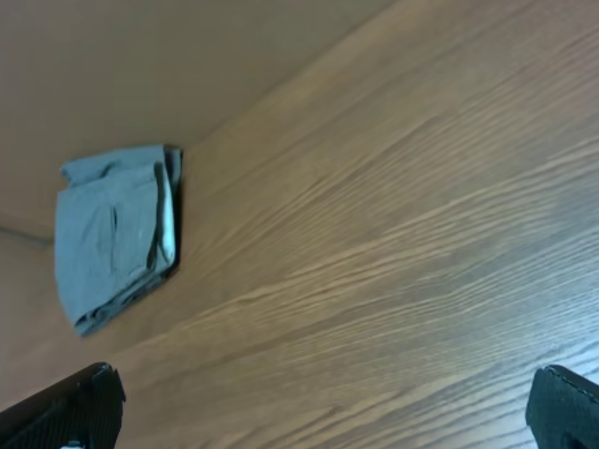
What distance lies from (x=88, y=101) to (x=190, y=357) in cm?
47.2

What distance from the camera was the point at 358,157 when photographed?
55.0 centimetres

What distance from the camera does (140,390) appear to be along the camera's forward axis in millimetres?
626

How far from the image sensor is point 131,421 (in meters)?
0.609

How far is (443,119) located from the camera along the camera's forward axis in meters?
0.488

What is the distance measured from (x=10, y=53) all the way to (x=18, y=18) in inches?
2.63

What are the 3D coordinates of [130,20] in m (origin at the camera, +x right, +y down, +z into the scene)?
(-0.244, -0.295, 0.647)

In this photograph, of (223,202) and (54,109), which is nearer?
(223,202)

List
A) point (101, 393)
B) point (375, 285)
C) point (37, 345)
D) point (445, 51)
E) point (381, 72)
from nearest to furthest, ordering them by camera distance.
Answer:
point (101, 393)
point (375, 285)
point (445, 51)
point (381, 72)
point (37, 345)

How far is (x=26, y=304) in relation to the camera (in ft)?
3.392

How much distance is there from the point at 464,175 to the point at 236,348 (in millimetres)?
333

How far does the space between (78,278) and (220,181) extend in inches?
11.96

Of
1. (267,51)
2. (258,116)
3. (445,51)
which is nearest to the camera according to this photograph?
(445,51)

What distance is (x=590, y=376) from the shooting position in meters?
0.297

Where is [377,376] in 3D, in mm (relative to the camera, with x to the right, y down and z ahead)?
(73, 142, 403)

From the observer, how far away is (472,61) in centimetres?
49.6

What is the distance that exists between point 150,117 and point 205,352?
17.48 inches

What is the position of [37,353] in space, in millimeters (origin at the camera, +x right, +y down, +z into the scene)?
(-519, 257, 893)

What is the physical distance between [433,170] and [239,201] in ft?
1.033

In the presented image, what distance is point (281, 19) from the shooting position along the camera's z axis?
657 mm

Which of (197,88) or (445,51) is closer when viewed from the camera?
(445,51)

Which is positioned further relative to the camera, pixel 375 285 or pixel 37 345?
pixel 37 345

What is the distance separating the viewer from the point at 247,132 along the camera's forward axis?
74.8cm
